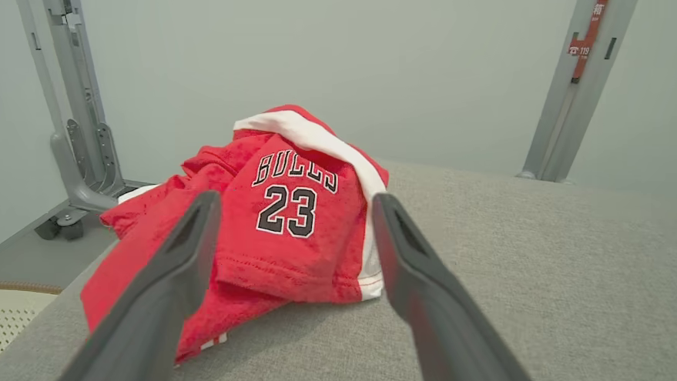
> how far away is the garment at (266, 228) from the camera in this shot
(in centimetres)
23.7 centimeters.
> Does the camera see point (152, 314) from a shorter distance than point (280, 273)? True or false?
True.
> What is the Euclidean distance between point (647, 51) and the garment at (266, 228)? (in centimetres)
72.3 centimeters.
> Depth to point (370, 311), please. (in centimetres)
27.0 centimeters.
